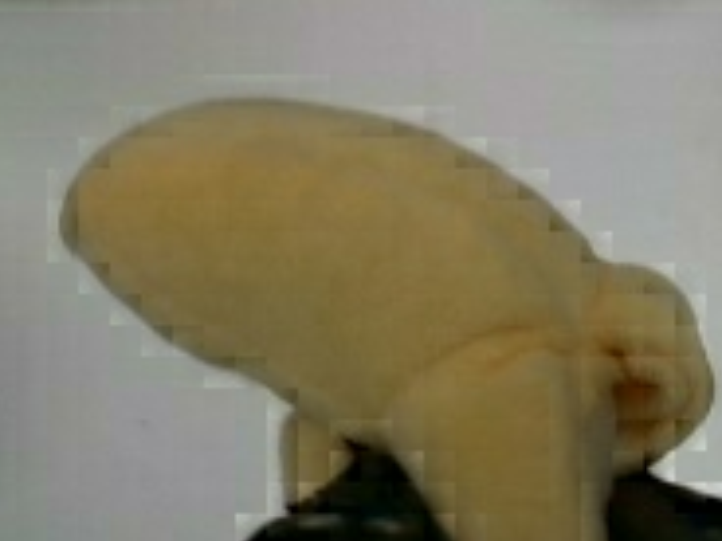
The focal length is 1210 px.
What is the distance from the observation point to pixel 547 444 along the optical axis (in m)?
0.151

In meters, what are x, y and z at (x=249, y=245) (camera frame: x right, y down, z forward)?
(-0.016, -0.004, 0.174)

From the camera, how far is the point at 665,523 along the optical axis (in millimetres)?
148

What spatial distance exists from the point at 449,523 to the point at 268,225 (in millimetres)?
51

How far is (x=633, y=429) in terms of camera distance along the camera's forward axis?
17.6 centimetres

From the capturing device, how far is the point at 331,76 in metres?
0.483

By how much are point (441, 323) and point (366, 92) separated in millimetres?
334

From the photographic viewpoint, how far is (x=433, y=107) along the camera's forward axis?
0.491 meters

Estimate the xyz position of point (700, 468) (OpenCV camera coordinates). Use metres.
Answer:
(0.137, 0.080, 0.503)

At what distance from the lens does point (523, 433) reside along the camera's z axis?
5.93 inches

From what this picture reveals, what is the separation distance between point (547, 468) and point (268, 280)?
49 mm

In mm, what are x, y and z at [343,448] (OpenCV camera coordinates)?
(-2, 25, 172)

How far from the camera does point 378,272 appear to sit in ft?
0.545

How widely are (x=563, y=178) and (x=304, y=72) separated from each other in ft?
0.368

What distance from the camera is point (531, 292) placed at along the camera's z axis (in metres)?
0.166

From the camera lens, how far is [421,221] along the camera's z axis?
6.63 inches
